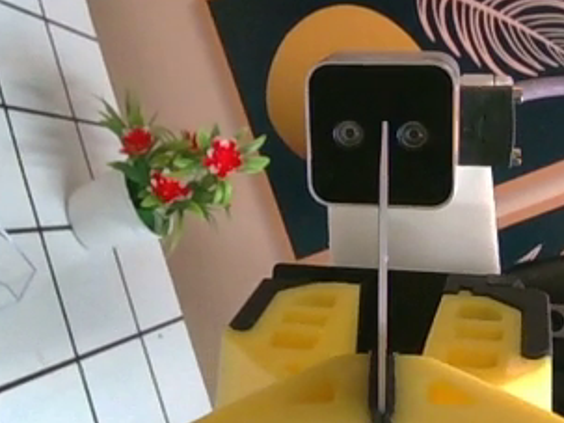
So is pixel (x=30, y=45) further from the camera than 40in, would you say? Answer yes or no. no
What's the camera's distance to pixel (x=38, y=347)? approximately 53.6cm
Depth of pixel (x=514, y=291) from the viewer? approximately 18.1cm
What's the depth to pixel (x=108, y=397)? approximately 59.8cm
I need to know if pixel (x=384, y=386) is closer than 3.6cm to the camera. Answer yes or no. no
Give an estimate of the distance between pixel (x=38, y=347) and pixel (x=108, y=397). approximately 8.6cm
